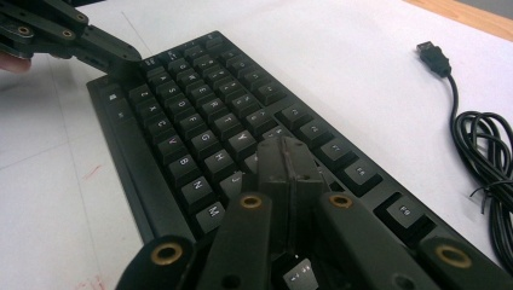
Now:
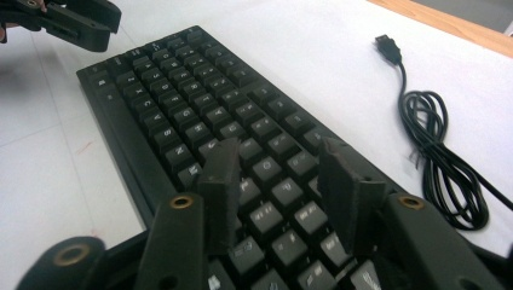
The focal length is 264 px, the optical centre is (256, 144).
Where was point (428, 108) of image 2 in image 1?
[489, 133]
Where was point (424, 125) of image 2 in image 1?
[485, 154]
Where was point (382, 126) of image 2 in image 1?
[433, 153]
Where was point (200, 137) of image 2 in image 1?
[221, 167]
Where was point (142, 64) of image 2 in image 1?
[156, 76]
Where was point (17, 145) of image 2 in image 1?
[21, 167]
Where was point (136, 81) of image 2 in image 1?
[150, 96]
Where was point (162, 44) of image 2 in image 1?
[179, 52]
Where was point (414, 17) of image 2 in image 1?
[460, 19]
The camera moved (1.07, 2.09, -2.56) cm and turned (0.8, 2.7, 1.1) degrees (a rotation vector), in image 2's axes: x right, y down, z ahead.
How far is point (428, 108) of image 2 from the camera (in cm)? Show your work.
In image 1: (489, 133)
Lens distortion: small
Without the rotation = (489, 133) rotated by (-0.8, -2.7, -1.1) degrees = (467, 133)
Shift in x = 467 - 428 = 39 px
Pixels from centre = 467 - 256 = 211 px
Depth = (focal length * move right - pixels from centre * move ahead) / shift = (264 * 1.07 - 211 * (-2.56)) / 39 = (282.48 - (-540.16)) / 39 = 822.64 / 39 = 21.1 cm
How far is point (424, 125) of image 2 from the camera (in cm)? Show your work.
In image 1: (485, 154)
Lens distortion: small
Without the rotation = (485, 154) rotated by (-0.8, -2.7, -1.1) degrees = (464, 153)
Shift in x = 464 - 424 = 40 px
Pixels from centre = 464 - 256 = 208 px
Depth = (focal length * move right - pixels from centre * move ahead) / shift = (264 * 1.07 - 208 * (-2.56)) / 40 = (282.48 - (-532.48)) / 40 = 814.96 / 40 = 20.4 cm
